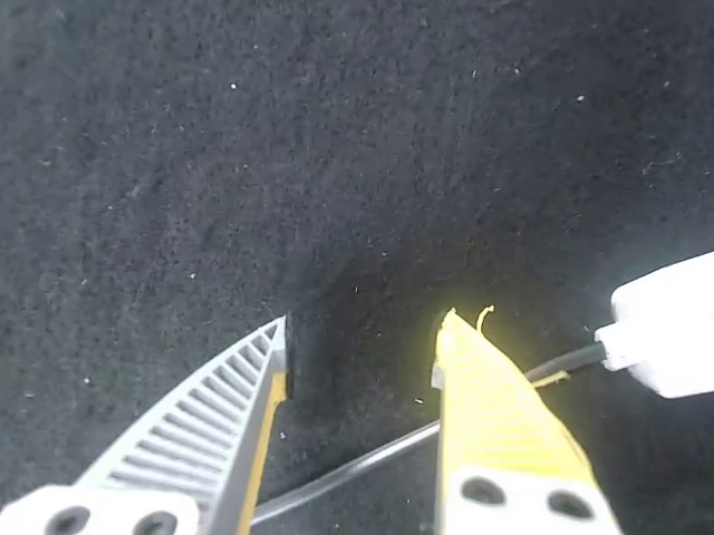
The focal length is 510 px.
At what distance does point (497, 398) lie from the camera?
3.79 inches

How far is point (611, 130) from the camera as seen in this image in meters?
0.136

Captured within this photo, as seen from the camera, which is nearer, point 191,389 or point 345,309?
point 191,389

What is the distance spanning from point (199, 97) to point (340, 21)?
0.136 ft

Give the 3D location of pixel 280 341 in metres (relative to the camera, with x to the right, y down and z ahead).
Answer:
(-0.014, 0.018, 0.112)

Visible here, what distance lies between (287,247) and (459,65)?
66mm

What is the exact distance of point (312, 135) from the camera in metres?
0.134

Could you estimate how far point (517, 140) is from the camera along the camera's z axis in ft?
0.444

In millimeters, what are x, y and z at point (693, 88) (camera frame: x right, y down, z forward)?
(93, -46, 135)

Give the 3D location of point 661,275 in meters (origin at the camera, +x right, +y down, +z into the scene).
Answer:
(0.081, 0.004, 0.131)

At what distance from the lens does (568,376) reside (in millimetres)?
140

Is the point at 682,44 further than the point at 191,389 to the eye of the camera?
Yes

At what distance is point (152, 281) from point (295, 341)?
0.137 ft

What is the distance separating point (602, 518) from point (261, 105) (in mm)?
114

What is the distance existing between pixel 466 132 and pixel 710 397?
0.102 meters

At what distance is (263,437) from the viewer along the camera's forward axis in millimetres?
97

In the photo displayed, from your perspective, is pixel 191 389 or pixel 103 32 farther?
pixel 103 32

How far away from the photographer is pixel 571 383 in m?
0.142

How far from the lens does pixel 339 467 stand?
143mm

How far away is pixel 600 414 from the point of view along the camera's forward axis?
0.143m

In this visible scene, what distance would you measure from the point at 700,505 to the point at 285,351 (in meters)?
0.131
